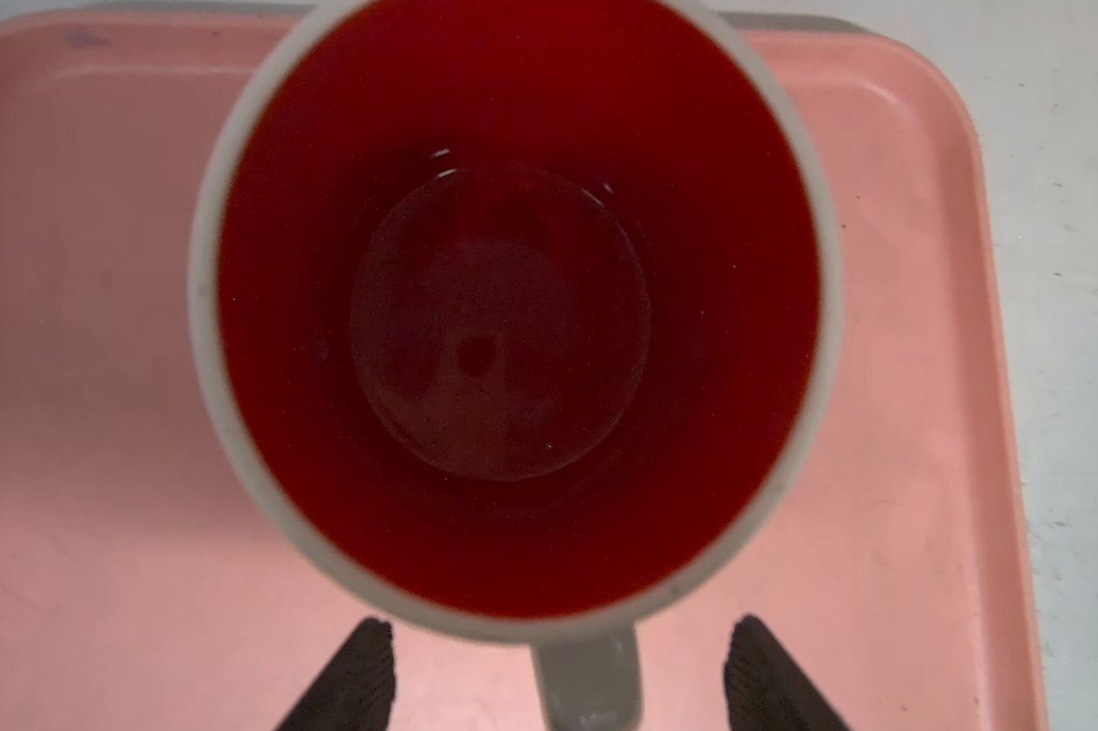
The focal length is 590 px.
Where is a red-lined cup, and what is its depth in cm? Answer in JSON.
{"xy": [516, 241], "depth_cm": 15.4}
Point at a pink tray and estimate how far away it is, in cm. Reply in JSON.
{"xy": [106, 624], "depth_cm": 13.6}
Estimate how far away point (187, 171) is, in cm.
14.7
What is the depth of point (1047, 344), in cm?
18.5
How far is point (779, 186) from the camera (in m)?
0.088
